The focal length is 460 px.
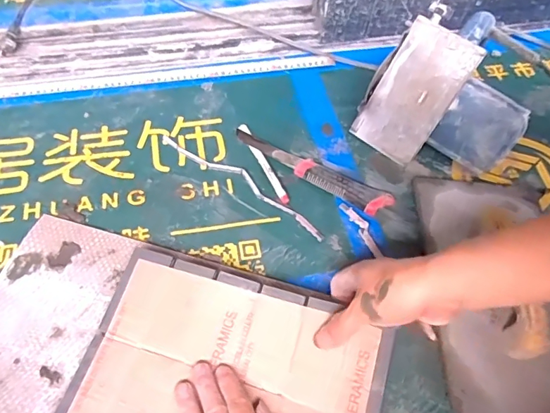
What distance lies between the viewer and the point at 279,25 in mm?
763

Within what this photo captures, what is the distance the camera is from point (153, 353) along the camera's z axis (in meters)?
0.454

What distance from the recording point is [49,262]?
0.517 metres

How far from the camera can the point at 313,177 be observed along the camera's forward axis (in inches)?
23.70

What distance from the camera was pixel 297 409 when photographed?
17.11 inches

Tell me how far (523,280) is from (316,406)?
217 mm

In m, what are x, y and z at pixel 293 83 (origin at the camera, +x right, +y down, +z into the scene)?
(0.028, -0.191, 0.713)

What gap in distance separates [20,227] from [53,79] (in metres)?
0.255

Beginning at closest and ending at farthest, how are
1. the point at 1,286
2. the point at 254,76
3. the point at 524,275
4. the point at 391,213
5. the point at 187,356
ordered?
the point at 524,275 → the point at 187,356 → the point at 1,286 → the point at 391,213 → the point at 254,76

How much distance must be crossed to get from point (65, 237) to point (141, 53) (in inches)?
13.15

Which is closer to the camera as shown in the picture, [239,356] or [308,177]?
[239,356]

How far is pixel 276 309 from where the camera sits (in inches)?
18.43

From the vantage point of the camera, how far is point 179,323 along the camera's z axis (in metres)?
0.469

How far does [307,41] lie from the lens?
75.1 centimetres

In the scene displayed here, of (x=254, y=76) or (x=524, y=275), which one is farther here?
(x=254, y=76)

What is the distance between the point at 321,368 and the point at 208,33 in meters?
0.550

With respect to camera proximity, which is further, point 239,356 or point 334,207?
point 334,207

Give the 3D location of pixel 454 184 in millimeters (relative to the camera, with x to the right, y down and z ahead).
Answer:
(235, -29, 609)

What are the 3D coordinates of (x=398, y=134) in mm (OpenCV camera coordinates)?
(165, -97, 621)

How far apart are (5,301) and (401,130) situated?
52.3cm

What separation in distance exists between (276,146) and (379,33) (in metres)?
0.292

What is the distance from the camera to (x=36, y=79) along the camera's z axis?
67.9cm

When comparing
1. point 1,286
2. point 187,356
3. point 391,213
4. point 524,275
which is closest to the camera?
point 524,275
